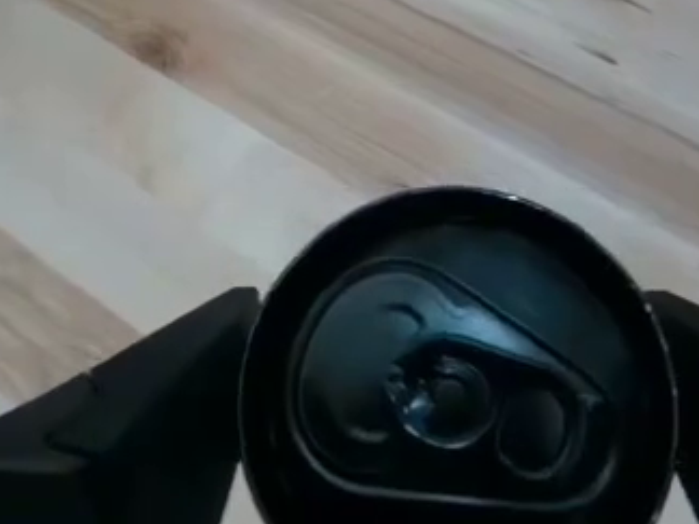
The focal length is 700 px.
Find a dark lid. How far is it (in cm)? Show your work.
Location: (456, 404)
Endpoints: (242, 387), (669, 383)
Apparent size = √((669 - 242)² + (387 - 383)²) = 427 px
Actual size ≈ 5.5 cm
Distance from the camera = focal length · actual size / apparent size = 700 · 5.5 / 427 = 9.0 cm
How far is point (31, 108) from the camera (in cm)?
29.5
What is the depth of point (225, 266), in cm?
26.3
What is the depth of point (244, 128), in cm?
27.9
